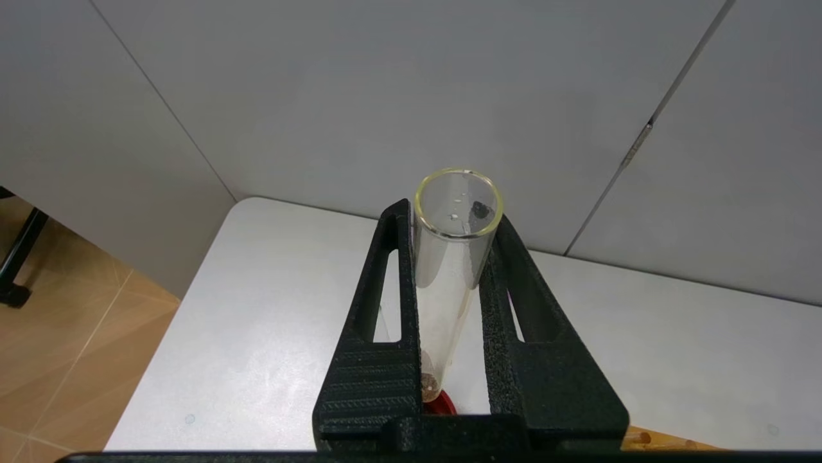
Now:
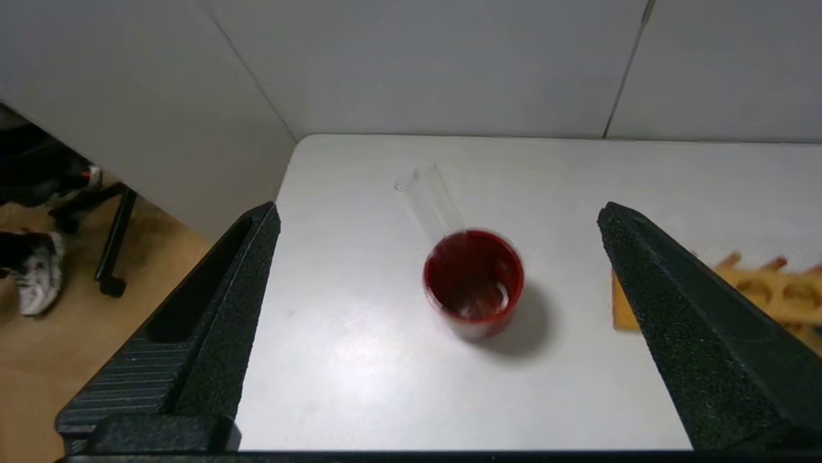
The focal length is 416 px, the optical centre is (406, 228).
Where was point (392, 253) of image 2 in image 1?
[321, 358]
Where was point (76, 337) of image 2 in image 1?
out of view
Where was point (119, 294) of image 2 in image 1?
[20, 304]
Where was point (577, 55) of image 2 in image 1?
[549, 181]
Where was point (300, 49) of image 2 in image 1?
[243, 118]
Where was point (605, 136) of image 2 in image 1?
[566, 254]
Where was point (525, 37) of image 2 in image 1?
[496, 155]
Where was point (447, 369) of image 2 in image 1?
out of view
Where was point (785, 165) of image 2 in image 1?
[741, 314]
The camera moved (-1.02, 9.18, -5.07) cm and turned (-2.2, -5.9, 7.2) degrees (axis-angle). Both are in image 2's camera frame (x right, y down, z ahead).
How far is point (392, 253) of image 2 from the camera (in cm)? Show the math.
In image 1: (321, 358)
Lens distortion: small
Corrected for the turn = (321, 358) rotated by (2.2, 5.9, -7.2) degrees = (381, 346)
Shift in y = 346 - 253 = 93 px
Pixels from centre = 346 - 228 = 118 px
Depth = (focal length × move down - pixels from centre × move ahead) / shift = (416 × 9.18 - 118 × (-5.07)) / 93 = (3818.88 - (-598.26)) / 93 = 4417.14 / 93 = 47.5 cm
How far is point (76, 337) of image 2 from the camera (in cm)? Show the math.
In image 1: out of view, so can't triangulate
Depth ≈ 141.4 cm
